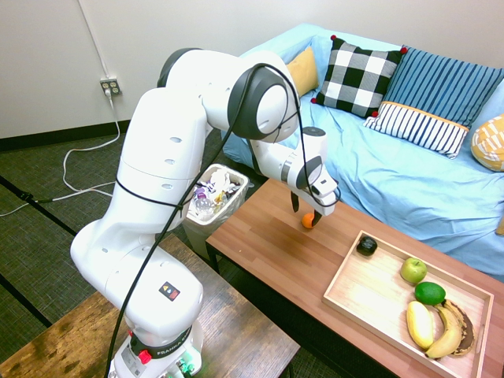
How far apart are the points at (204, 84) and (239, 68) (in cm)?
5.6
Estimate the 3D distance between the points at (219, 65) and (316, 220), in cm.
68.1
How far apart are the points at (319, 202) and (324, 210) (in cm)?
2.9
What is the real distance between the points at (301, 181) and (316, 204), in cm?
17.8
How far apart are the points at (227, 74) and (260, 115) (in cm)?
7.5
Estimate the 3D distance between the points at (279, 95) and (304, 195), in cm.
58.3
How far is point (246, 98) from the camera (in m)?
0.421
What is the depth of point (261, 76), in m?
0.425
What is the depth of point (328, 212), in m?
0.932
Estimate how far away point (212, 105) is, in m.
0.457
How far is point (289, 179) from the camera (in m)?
0.813
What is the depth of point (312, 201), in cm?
96.4
